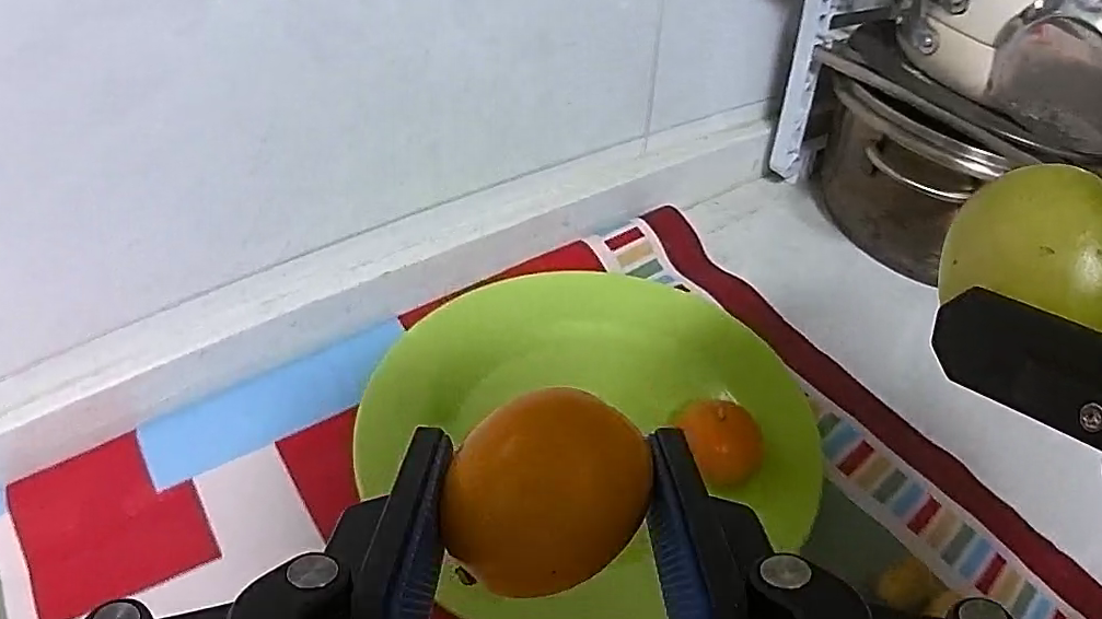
Operator: As seen in the photo, which lies farther from the camera: the orange located at x=545, y=497 or the green plate? Format: JSON
Robot: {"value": "green plate"}
Operator: What width must the gripper clear to close on the orange located at x=545, y=497? Give it in centimetres. Format: JSON
Robot: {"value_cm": 4}
